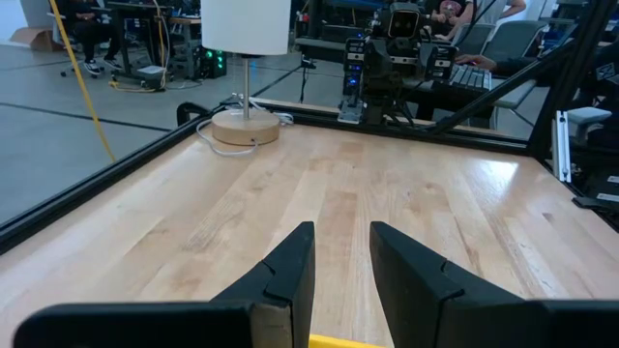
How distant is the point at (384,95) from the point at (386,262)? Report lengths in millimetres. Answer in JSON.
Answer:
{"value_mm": 664}
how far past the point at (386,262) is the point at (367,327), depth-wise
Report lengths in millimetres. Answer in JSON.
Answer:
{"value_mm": 190}
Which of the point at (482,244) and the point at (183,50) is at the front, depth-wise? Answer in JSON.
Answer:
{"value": "point at (482,244)"}
